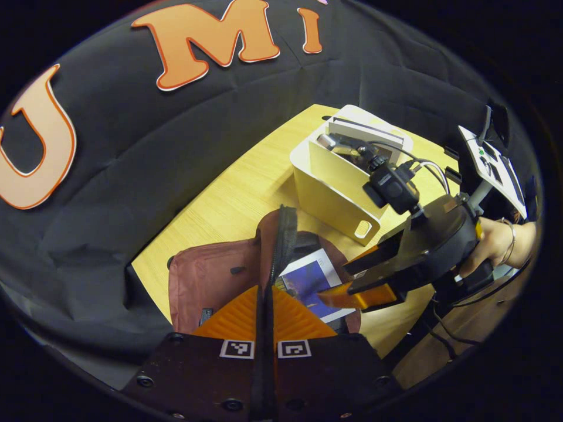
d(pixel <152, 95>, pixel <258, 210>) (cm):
43
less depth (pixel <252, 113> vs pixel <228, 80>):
pixel <228, 80>
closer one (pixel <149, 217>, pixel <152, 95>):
pixel <152, 95>
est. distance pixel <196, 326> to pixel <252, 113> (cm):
66
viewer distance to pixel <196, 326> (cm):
28
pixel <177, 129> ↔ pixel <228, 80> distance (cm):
19
